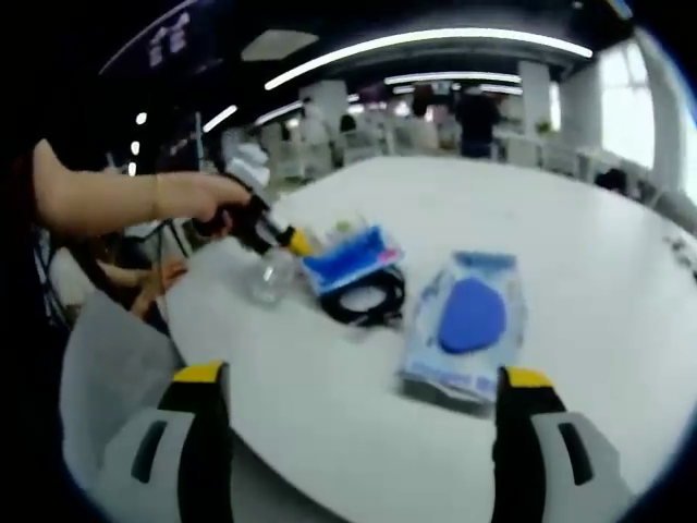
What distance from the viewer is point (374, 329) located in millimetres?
259

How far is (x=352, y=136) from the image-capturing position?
107.59 inches

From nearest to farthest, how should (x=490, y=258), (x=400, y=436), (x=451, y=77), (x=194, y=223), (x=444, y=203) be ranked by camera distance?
(x=400, y=436), (x=194, y=223), (x=490, y=258), (x=444, y=203), (x=451, y=77)

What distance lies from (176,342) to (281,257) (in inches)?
9.11

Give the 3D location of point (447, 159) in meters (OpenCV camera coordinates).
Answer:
(0.410, -0.488, 0.934)

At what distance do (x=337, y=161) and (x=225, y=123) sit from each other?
303.4 cm

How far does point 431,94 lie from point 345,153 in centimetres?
153.6

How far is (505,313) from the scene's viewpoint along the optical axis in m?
0.219

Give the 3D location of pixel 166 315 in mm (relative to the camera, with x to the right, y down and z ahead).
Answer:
(-380, 99, 335)

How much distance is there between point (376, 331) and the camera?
10.08 inches

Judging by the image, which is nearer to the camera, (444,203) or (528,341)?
(528,341)

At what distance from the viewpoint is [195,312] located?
33.2cm

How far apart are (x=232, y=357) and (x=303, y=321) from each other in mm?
107

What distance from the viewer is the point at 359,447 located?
0.152m

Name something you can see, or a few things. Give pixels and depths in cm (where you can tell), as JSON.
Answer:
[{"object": "pouch", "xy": [467, 323], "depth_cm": 22.4}, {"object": "bottle", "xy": [266, 277]}, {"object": "table", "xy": [588, 240]}, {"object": "black cable coil", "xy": [365, 296]}, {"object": "blue packet", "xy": [349, 256], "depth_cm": 33.3}]

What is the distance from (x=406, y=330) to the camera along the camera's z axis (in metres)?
0.250

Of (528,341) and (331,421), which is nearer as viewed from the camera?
(331,421)

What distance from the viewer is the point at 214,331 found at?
289mm
